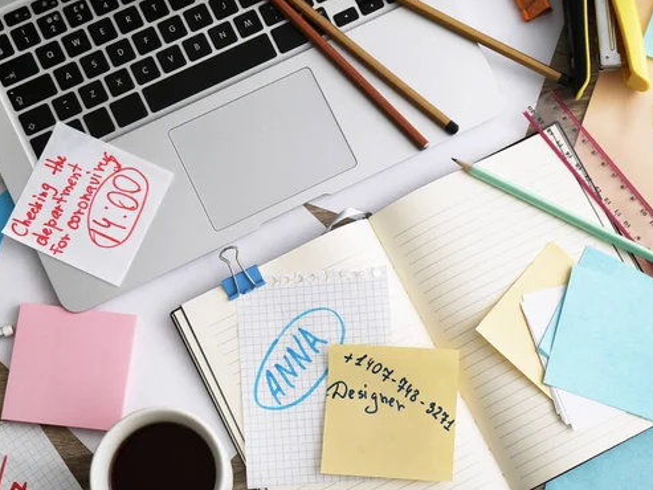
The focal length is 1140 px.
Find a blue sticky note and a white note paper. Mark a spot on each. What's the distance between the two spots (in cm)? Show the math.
Blue sticky note: at (619, 337), depth ≈ 68.8 cm
White note paper: at (300, 363), depth ≈ 68.1 cm
Gap in the image plane ≈ 19.3 cm
Depth gap = 68.8 − 68.1 = 0.7 cm
Distance = √(gap in the image plane² + depth gap²) = √(19.3² + 0.7²) = 19.3 cm
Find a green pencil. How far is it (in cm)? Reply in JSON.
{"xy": [587, 225], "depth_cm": 69.8}
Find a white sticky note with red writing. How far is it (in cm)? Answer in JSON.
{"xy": [89, 204], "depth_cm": 69.9}
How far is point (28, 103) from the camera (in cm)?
69.3
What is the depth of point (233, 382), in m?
0.68
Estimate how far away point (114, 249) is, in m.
0.69
